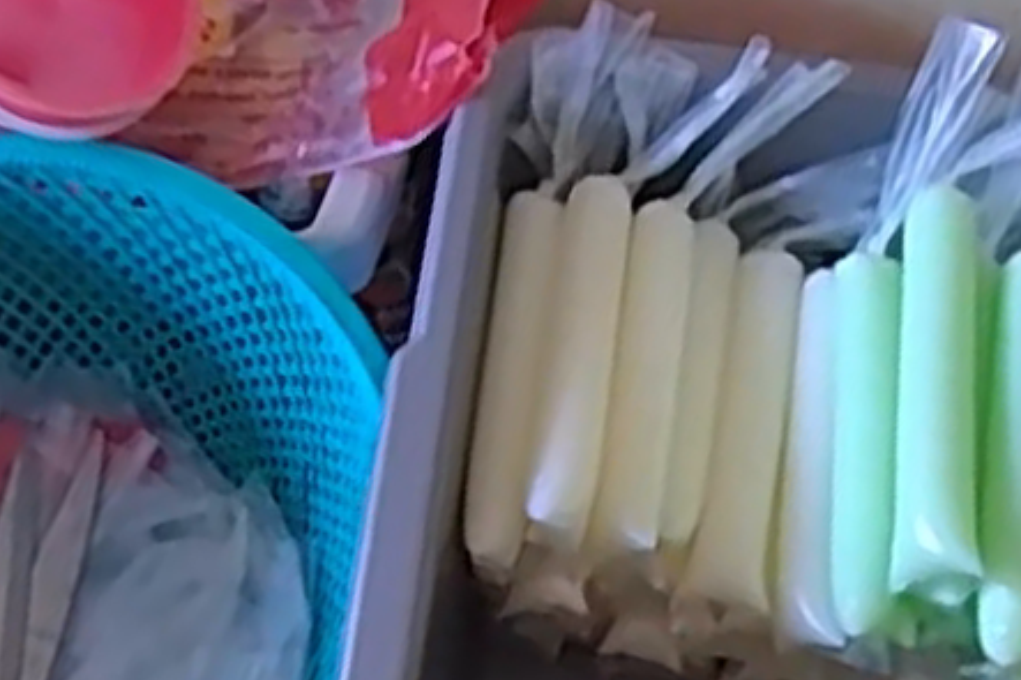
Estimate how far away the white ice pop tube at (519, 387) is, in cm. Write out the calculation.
Edges: (536, 192), (486, 581)
Actual size ≈ 10.3 cm
Size in pixels = √((536 − 486)² + (581 − 192)²) = 392 px
Focal length ≈ 1600 px
Distance from the camera = focal length × actual size ÷ size in pixels = 1600 × 10.3 ÷ 392 = 42.0 cm
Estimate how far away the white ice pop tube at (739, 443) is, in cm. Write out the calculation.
Edges: (758, 249), (723, 630)
Actual size ≈ 10.2 cm
Size in pixels = √((758 − 723)² + (630 − 249)²) = 383 px
Distance from the camera = focal length × actual size ÷ size in pixels = 1600 × 10.2 ÷ 383 = 42.6 cm
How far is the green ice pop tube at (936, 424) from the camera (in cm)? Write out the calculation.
Edges: (939, 187), (934, 606)
Actual size ≈ 10.2 cm
Size in pixels = √((939 − 934)² + (606 − 187)²) = 419 px
Distance from the camera = focal length × actual size ÷ size in pixels = 1600 × 10.2 ÷ 419 = 38.9 cm
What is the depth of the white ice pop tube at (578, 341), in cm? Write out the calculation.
Edges: (603, 176), (557, 550)
Actual size ≈ 9.6 cm
Size in pixels = √((603 − 557)² + (550 − 176)²) = 377 px
Distance from the camera = focal length × actual size ÷ size in pixels = 1600 × 9.6 ÷ 377 = 40.7 cm
